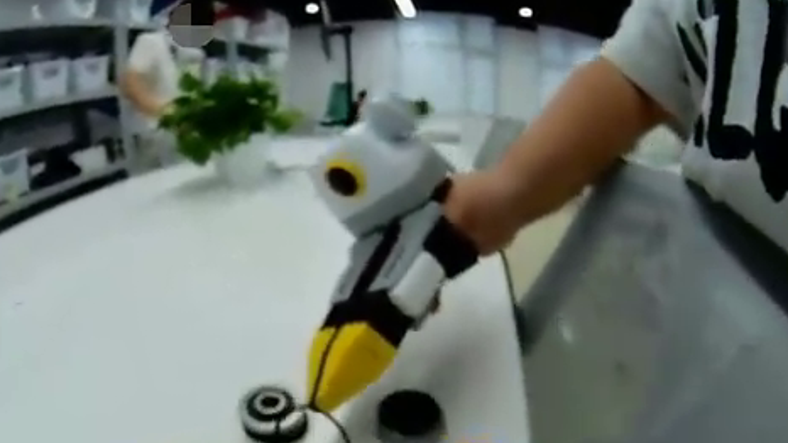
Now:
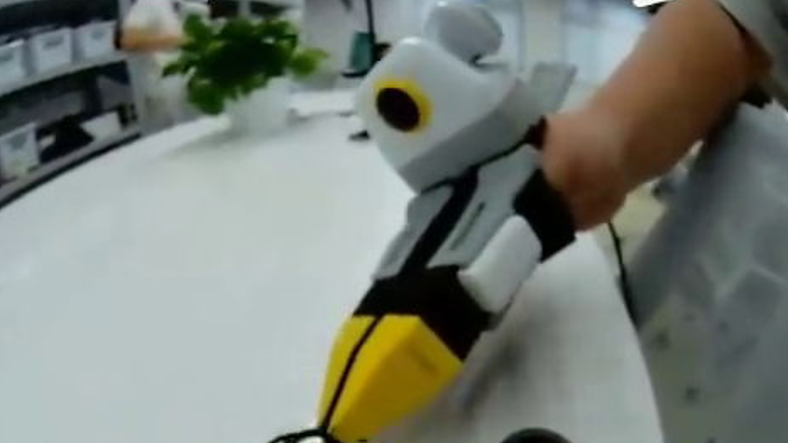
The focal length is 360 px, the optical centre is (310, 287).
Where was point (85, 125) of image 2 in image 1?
[74, 157]
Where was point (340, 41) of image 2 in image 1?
[320, 90]
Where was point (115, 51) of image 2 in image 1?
[108, 87]
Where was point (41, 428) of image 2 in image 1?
[83, 394]
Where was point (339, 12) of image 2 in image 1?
[320, 61]
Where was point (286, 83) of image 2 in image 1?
[267, 136]
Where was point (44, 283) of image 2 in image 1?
[67, 298]
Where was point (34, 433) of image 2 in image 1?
[77, 398]
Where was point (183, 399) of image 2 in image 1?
[191, 373]
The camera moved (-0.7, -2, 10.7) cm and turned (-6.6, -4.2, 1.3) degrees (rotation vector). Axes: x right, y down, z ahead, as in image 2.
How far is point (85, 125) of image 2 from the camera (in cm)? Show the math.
Match in image 1: (74, 157)
Lens distortion: too large to triangulate
Depth by eye ≈ 188.0 cm
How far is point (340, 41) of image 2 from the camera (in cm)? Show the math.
Match in image 1: (320, 90)
Lens distortion: too large to triangulate
Depth by eye ≈ 376.4 cm
